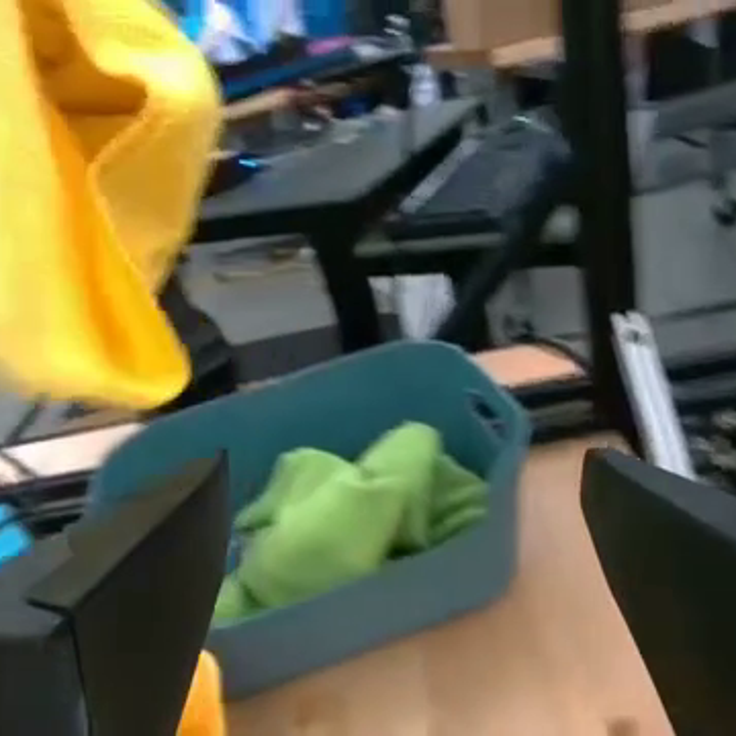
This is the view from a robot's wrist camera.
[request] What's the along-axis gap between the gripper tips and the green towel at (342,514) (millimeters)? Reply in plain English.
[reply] For the fingertips to be even with the green towel at (342,514), the arm must advance 235 mm.
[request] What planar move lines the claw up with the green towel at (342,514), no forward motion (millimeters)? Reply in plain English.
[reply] Relative to where the gripper currently aims, the green towel at (342,514) lies 16 mm left and 151 mm down.
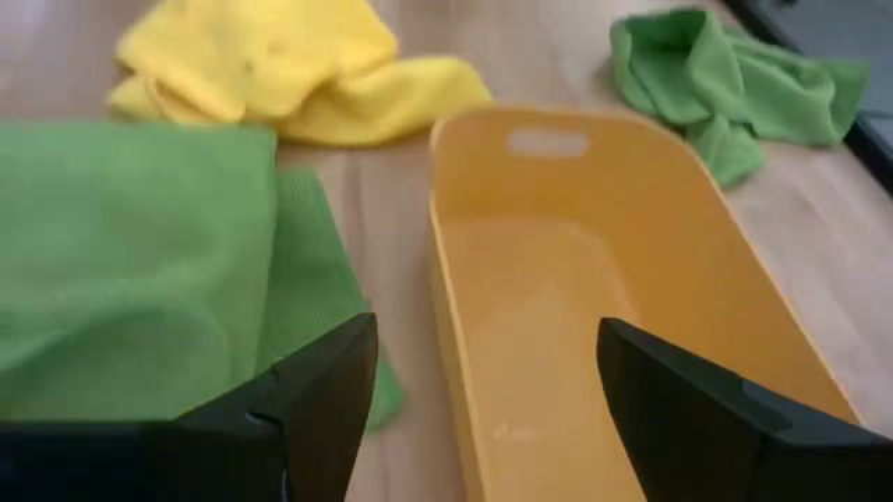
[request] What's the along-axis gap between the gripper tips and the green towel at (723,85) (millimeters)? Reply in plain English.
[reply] For the fingertips to be even with the green towel at (723,85), the arm must advance 321 mm.
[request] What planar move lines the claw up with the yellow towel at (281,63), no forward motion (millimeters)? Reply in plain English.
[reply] Relative to where the gripper currently aims, the yellow towel at (281,63) lies 105 mm left and 67 mm up.
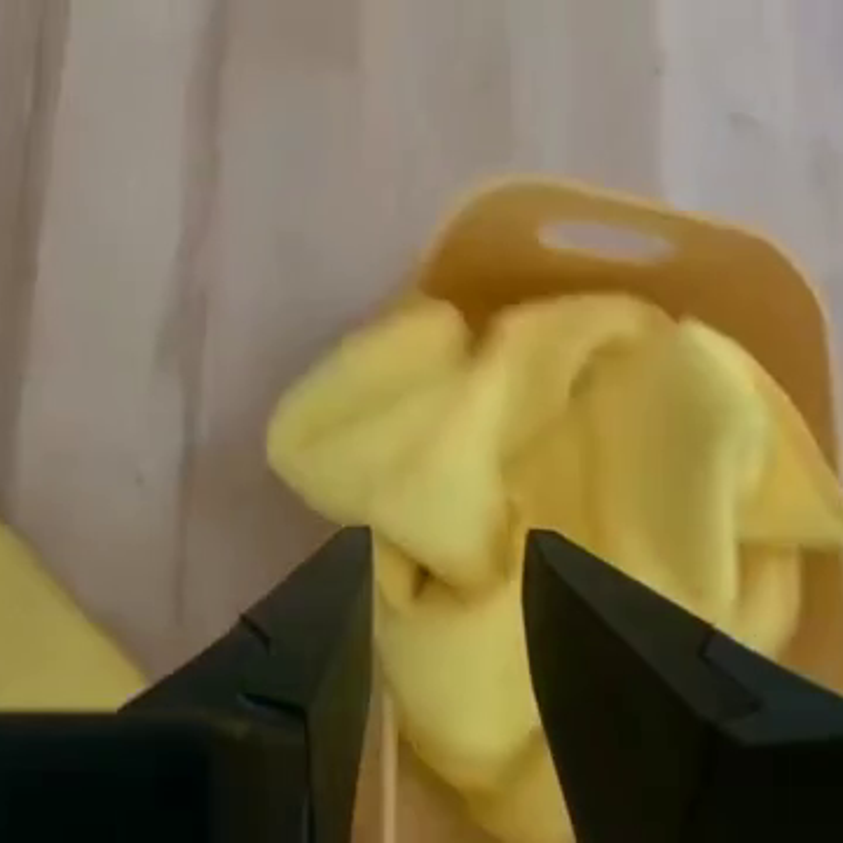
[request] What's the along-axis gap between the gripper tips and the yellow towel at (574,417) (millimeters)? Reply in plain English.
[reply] For the fingertips to be even with the yellow towel at (574,417), the arm must advance 86 mm.
